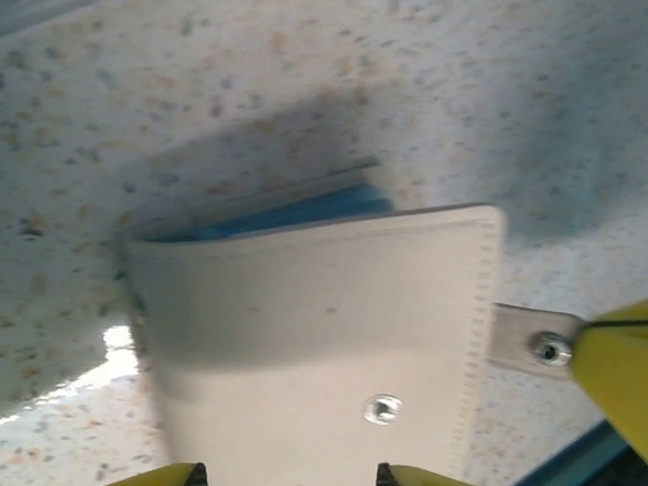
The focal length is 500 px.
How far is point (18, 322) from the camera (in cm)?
10.0
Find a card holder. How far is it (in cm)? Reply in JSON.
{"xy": [286, 326], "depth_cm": 10.8}
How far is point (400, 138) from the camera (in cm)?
13.9
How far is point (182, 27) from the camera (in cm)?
9.9
